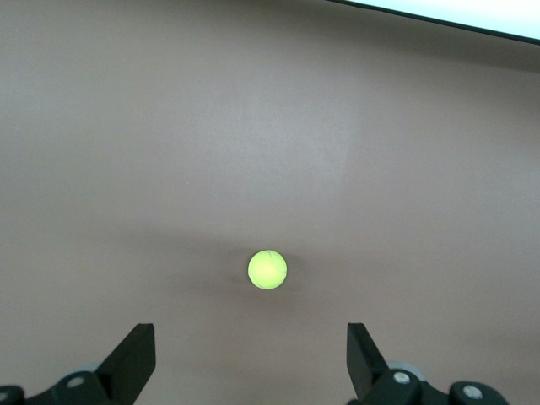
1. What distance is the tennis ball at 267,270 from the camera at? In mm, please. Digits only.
541
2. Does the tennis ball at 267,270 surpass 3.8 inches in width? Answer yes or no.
No.
